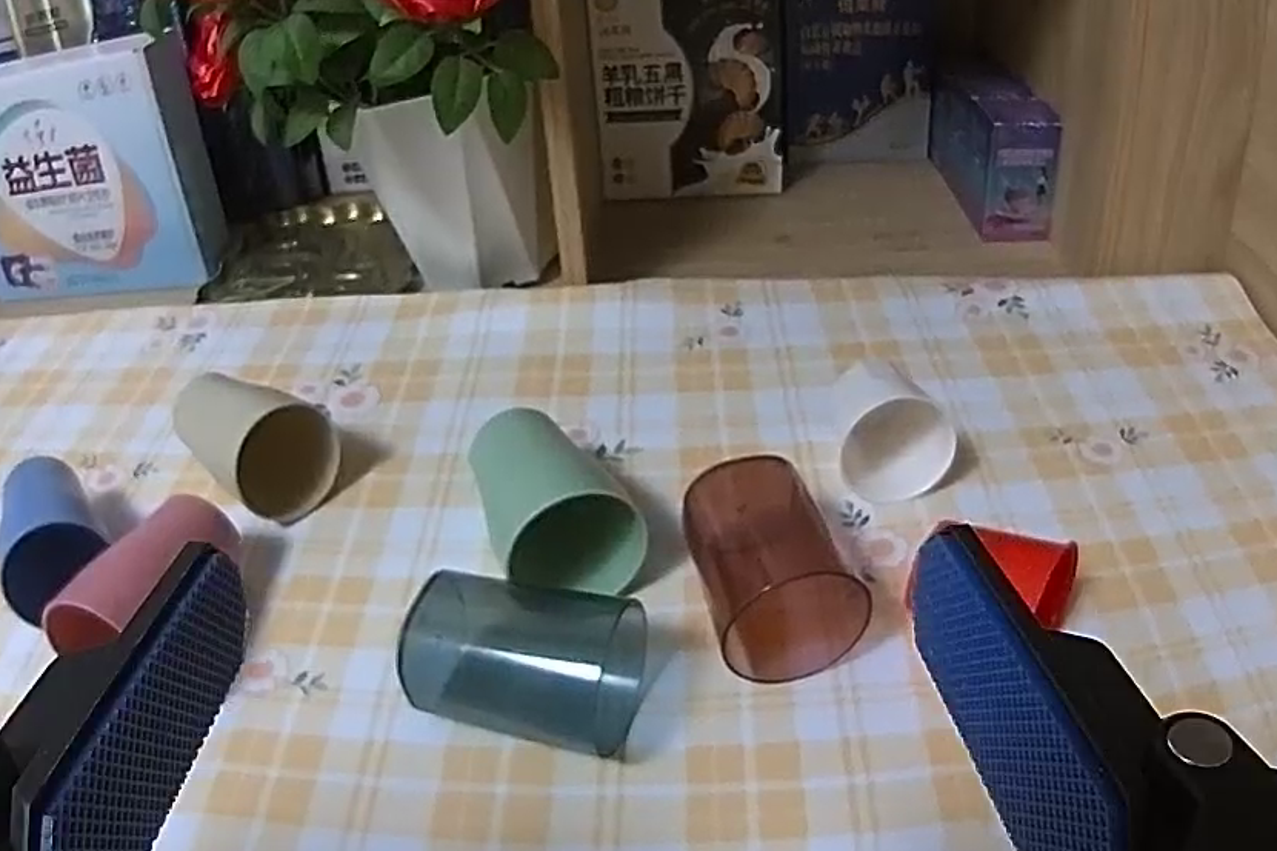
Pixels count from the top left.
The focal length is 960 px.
### Imagine arms parked at each side of the frame. Which arm, right or left, would need to stretch less to reach the beige cup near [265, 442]?
left

### In a swap of the brown tumbler and the beige cup, is the beige cup's trip across the image toward the left or right?
right

